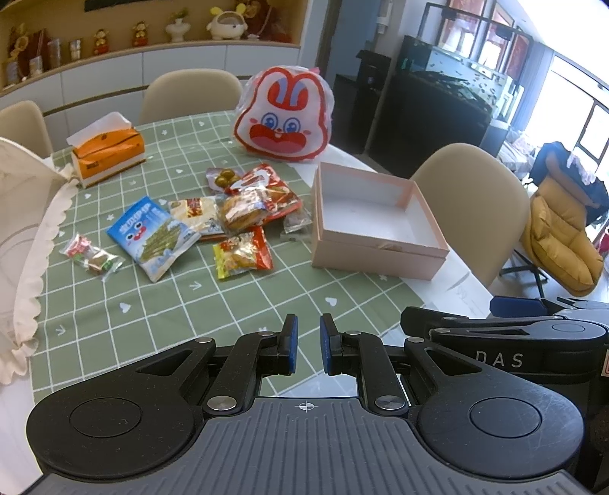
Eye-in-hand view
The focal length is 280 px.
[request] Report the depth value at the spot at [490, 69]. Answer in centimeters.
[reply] Depth: 145.5 cm.
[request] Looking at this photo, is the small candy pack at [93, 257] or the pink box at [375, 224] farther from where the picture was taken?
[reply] The pink box lies farther out.
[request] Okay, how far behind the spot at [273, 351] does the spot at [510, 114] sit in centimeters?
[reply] Something like 152.9 cm.
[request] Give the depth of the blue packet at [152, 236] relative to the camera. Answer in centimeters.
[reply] Close to 36.0 cm.
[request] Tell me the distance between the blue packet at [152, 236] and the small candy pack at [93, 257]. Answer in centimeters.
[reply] My estimate is 10.3 cm.
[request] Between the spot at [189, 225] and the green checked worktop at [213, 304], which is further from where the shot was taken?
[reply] That would be the spot at [189, 225].
